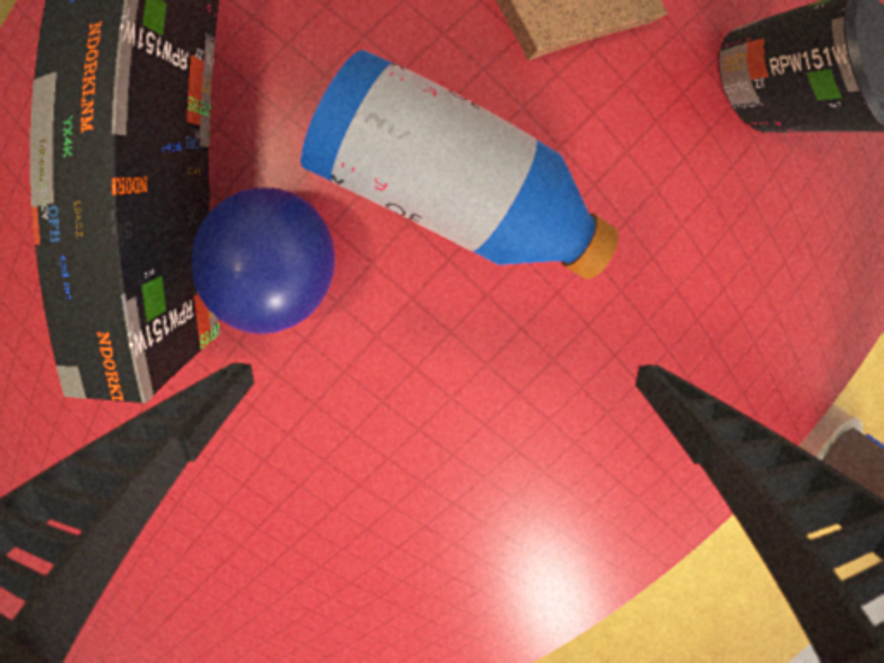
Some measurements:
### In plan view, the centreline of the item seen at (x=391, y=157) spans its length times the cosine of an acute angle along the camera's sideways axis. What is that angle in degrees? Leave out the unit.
28

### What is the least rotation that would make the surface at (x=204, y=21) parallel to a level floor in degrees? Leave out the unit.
90

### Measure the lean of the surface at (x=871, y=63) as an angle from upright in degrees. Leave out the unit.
89

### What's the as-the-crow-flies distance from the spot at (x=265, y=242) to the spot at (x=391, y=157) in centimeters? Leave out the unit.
5.8

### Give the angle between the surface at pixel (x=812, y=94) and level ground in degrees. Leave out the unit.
90

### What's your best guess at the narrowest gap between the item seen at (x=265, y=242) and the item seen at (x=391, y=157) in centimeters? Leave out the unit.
1.2

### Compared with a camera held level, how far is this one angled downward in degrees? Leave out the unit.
71

